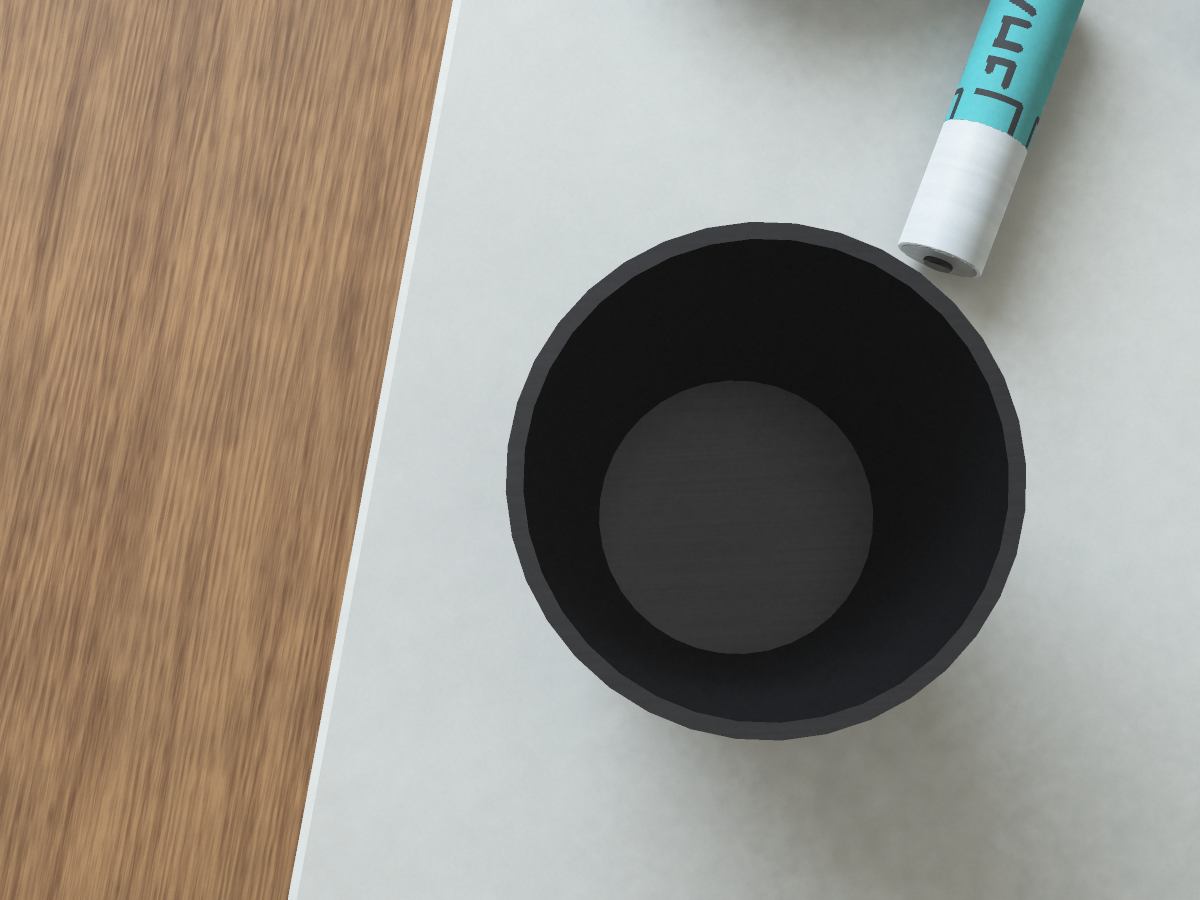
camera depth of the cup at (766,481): 20.2 inches
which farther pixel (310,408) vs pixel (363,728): Pixel (310,408)
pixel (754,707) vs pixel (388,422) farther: Pixel (388,422)
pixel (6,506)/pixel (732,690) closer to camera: Pixel (732,690)
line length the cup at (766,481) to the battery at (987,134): 3.3 inches
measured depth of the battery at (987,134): 19.9 inches
